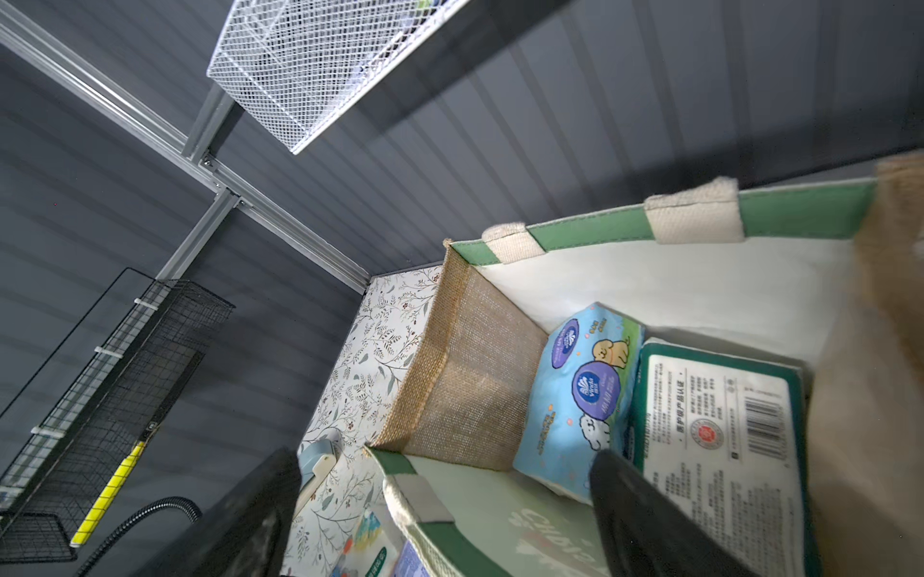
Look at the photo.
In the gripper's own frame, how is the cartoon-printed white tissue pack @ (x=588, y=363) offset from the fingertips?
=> right: 10.7 centimetres / down: 7.5 centimetres / forward: 13.6 centimetres
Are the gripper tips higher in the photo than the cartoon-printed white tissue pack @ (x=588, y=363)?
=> no
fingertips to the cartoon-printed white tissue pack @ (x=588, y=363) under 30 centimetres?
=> yes
